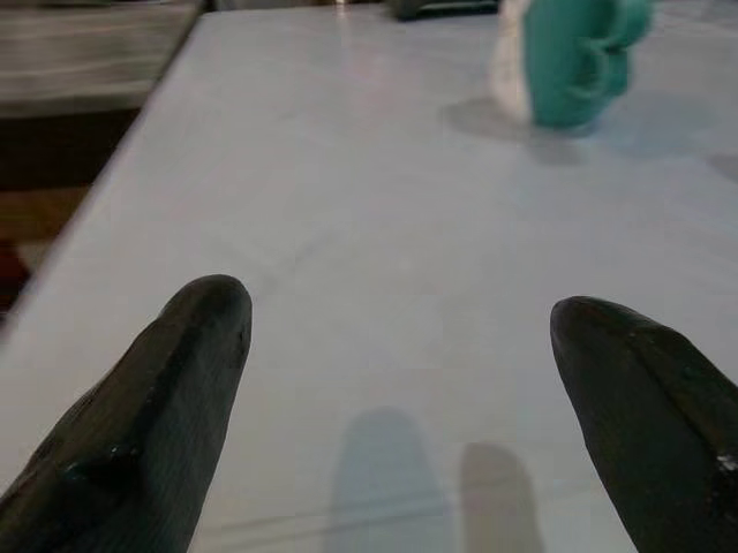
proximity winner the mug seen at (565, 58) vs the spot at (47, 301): spot at (47, 301)
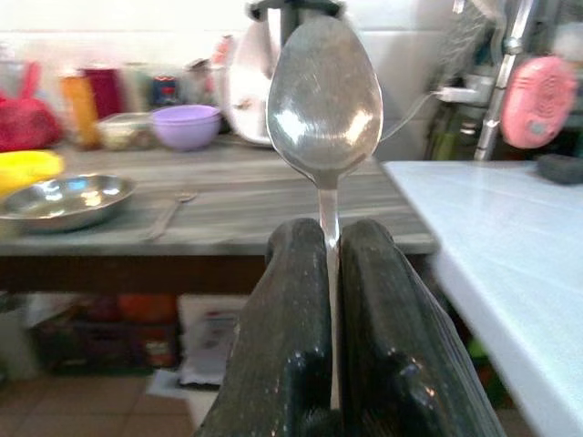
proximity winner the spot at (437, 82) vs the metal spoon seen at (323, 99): metal spoon seen at (323, 99)
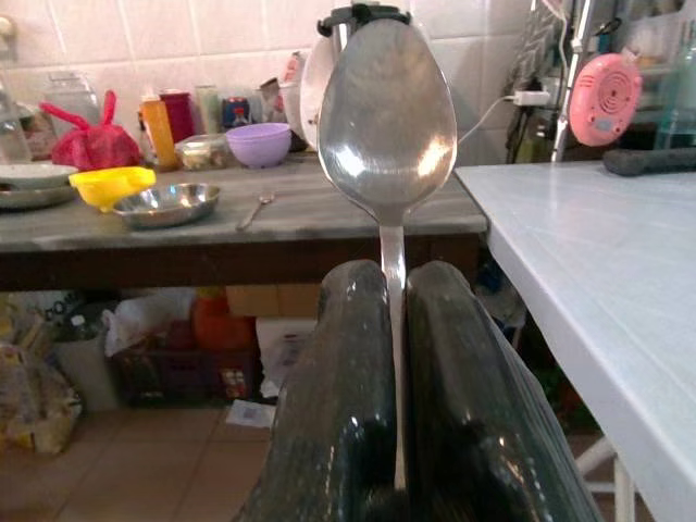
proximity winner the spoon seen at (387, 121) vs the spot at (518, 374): spot at (518, 374)
